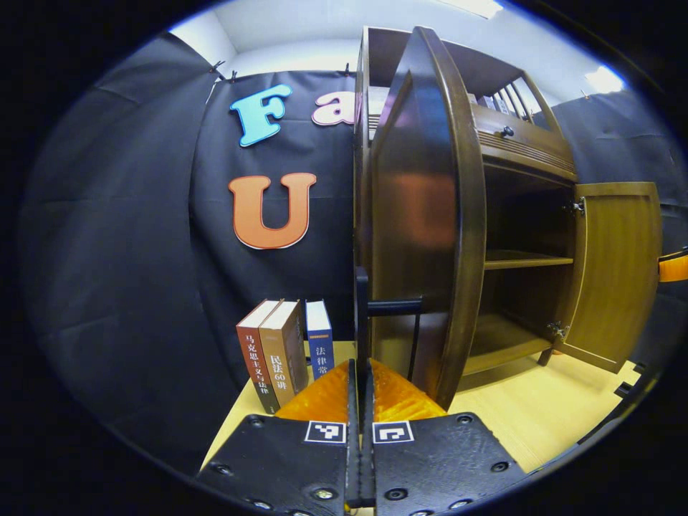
Need depth of point (282, 206) from the camera.
roughly 768 millimetres
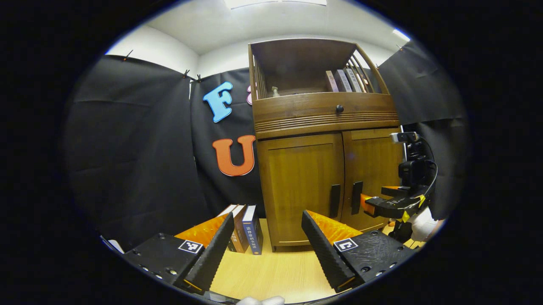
Need depth of point (233, 84) from the camera.
roughly 910 millimetres
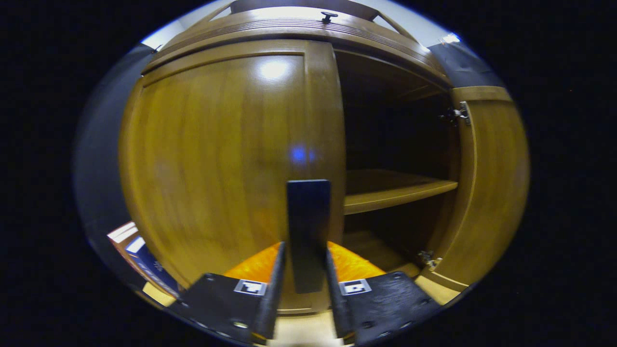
Need depth of point (336, 150) from the camera.
roughly 125 millimetres
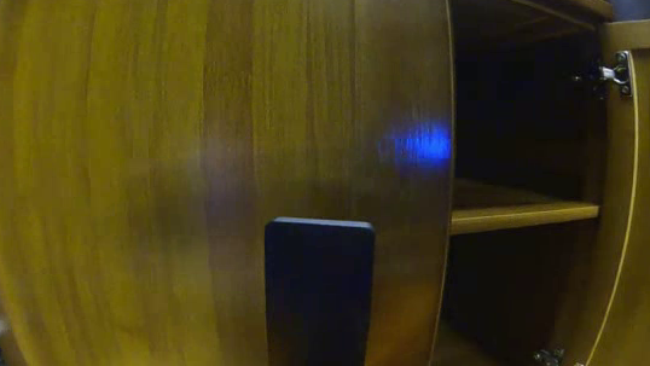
Need depth of point (334, 213) from the camera.
roughly 146 millimetres
